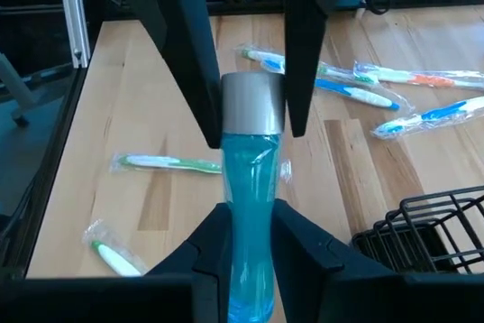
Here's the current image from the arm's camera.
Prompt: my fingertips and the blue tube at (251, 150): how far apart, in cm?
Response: 2.8 cm

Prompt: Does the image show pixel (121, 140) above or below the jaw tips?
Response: Above

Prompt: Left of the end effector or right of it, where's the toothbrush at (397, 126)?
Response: Right

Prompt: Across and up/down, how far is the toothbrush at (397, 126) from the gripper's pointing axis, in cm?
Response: 18.4 cm to the right / 2.3 cm down

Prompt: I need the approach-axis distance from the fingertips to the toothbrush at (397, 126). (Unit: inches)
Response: 9.0 in

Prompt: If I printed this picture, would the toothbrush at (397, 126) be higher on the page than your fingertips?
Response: Yes

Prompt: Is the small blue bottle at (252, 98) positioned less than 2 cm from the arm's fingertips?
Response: No

